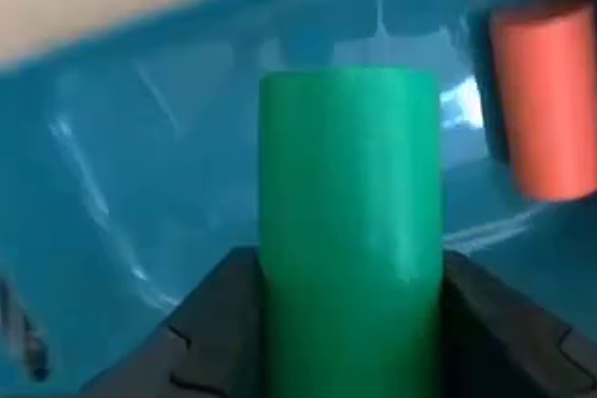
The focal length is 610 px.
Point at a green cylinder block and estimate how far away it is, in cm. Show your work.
Position in the image: (350, 203)
Edges: (263, 281), (440, 281)
Size in the image = 440 - 263 = 177 px
Physical size ≈ 2.5 cm
Distance from the camera = focal length × physical size / size in the image = 610 × 2.5 / 177 = 8.6 cm
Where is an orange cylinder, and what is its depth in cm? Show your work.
Position in the image: (551, 100)
Edges: (540, 5), (562, 199)
Size in the image = √((562 - 540)² + (199 - 5)²) = 195 px
Physical size ≈ 6.9 cm
Distance from the camera = focal length × physical size / size in the image = 610 × 6.9 / 195 = 21.6 cm
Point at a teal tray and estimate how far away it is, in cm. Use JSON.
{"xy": [158, 149], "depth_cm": 22.8}
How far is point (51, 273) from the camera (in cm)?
21.4
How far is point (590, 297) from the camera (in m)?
0.211
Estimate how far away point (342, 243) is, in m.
0.082
